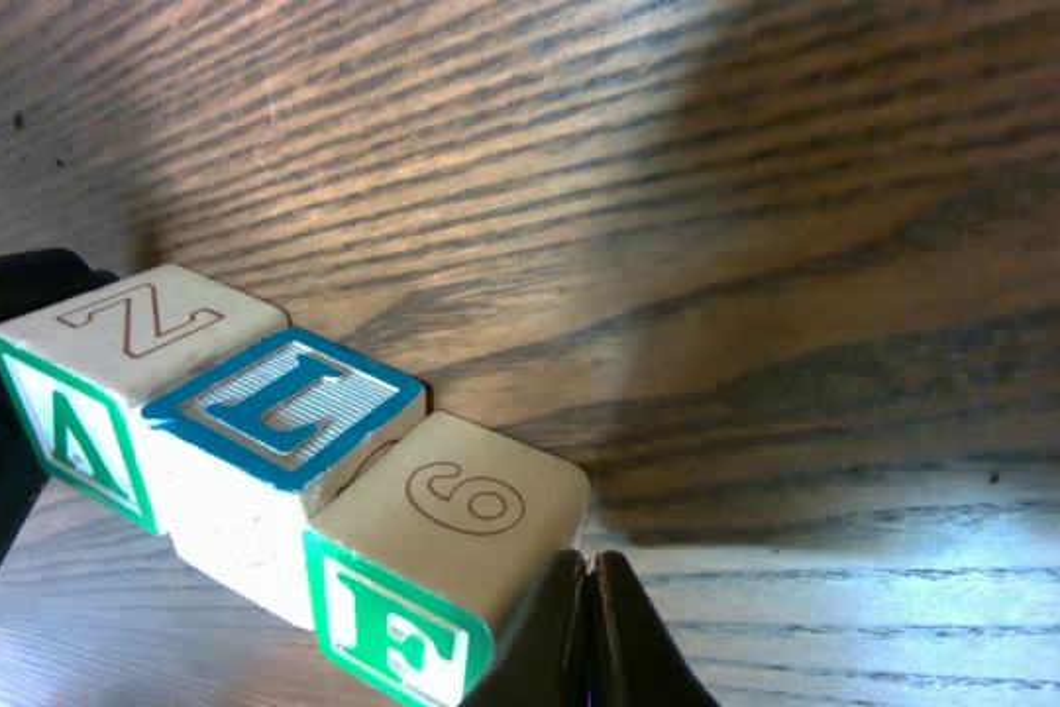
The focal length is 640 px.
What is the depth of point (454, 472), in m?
0.094
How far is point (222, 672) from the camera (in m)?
0.205
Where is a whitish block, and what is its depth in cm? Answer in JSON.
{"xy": [269, 431], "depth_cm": 9.0}
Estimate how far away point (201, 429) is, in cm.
8.8
